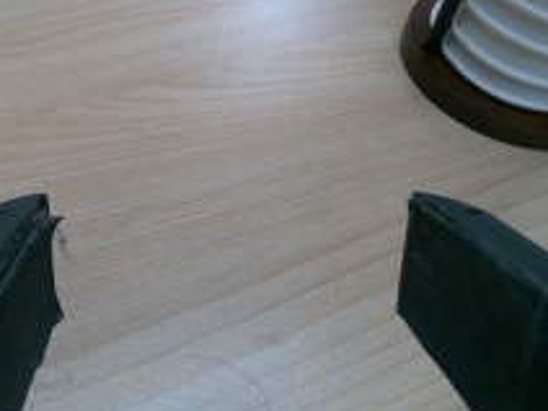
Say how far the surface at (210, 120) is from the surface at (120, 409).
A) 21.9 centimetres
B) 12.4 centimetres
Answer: B
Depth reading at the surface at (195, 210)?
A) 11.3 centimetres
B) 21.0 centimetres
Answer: B
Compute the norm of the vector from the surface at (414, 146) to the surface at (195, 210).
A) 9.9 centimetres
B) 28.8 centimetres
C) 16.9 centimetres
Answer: A
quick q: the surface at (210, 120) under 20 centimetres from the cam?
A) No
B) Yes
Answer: A
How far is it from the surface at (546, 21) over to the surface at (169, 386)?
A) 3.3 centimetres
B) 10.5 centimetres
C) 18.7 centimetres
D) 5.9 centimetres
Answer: C
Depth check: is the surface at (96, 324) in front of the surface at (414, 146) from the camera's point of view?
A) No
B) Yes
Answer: B
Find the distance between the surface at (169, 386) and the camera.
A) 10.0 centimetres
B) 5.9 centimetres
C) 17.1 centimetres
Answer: C
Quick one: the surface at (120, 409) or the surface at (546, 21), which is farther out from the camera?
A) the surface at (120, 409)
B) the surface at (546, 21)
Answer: B
